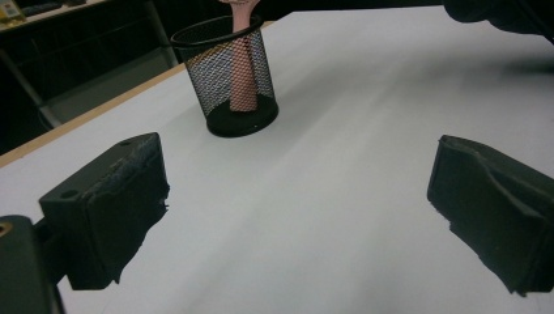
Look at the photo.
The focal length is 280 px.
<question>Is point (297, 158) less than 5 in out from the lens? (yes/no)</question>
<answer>No.</answer>
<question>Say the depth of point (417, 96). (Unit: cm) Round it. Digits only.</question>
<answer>30</answer>
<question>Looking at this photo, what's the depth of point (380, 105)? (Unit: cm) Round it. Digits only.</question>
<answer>30</answer>
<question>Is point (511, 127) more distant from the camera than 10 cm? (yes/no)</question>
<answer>Yes.</answer>
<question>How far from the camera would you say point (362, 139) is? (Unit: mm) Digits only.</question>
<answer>257</answer>
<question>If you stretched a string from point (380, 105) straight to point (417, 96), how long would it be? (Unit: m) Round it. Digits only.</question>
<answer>0.04</answer>
